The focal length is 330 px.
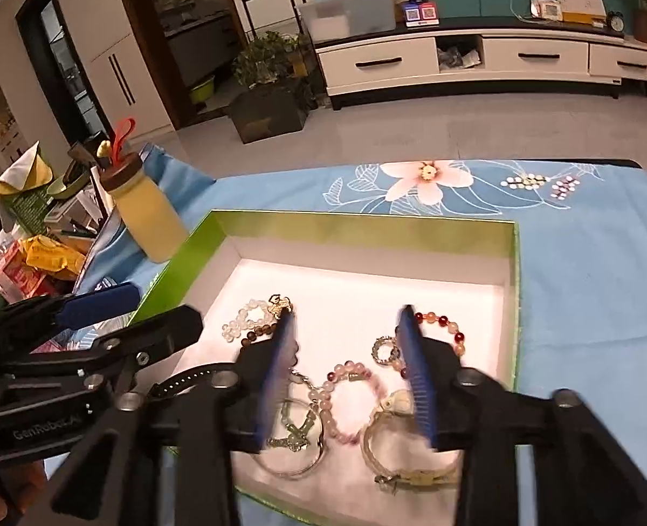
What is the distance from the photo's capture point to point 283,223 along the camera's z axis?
11.23 inches

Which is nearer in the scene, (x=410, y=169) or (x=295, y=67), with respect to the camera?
(x=410, y=169)

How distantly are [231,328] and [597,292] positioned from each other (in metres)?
0.330

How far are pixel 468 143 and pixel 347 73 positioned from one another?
2.439 ft

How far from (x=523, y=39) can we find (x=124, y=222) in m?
1.728

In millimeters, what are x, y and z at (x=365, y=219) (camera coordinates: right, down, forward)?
(31, -33, 245)

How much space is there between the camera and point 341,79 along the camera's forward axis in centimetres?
152.8

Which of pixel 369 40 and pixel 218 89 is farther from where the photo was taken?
pixel 218 89

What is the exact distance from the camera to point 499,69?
49.88 inches

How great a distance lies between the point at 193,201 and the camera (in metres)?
0.480

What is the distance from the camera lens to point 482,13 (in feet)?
4.217

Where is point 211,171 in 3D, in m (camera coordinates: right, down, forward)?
(-0.589, -0.462, 1.617)

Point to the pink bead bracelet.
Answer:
[348, 398]

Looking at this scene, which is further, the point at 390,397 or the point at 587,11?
the point at 587,11

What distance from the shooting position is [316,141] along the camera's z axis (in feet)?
4.948

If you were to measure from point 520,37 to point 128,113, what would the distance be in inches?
116.58

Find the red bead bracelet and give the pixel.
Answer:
[439,328]

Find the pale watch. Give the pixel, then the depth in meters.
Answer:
[407, 446], 0.189 meters

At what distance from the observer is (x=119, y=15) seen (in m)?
1.620

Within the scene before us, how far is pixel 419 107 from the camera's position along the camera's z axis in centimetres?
148.4
